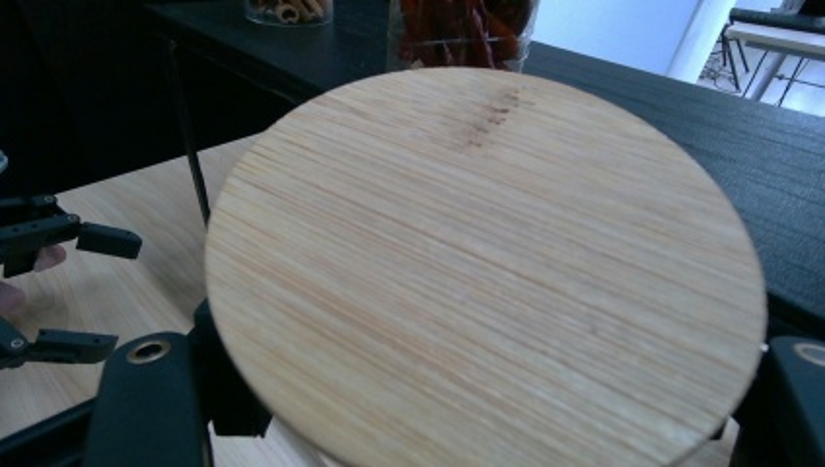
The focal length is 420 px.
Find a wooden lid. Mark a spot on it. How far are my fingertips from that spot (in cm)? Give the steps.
Where the fingertips would meet: pixel (445, 257), depth ~ 11.2 cm
Wooden lid: pixel (485, 287), depth ~ 6.5 cm
Forward = object depth - fingertip depth = 6.5 - 11.2 = -4.7 cm
Right of the fingertips ~ 0.2 cm
Down from the fingertips ~ 0.2 cm
Distance = sqrt(forward**2 + right**2 + down**2) = sqrt((-4.7)**2 + 0.2**2 + 0.2**2) = 4.7 cm
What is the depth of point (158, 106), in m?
1.21
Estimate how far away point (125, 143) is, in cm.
119.1
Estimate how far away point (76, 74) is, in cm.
103.5
